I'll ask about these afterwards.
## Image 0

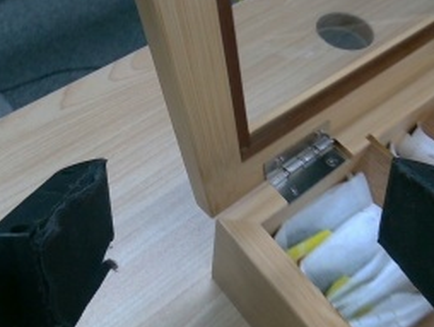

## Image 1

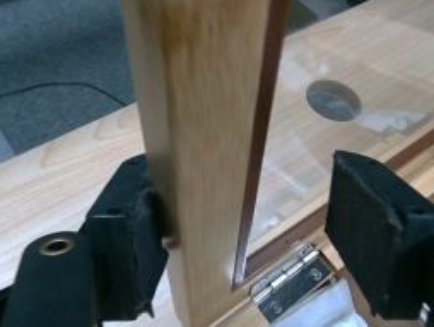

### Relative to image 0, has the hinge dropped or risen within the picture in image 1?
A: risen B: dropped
B

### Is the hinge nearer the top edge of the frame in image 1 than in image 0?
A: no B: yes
A

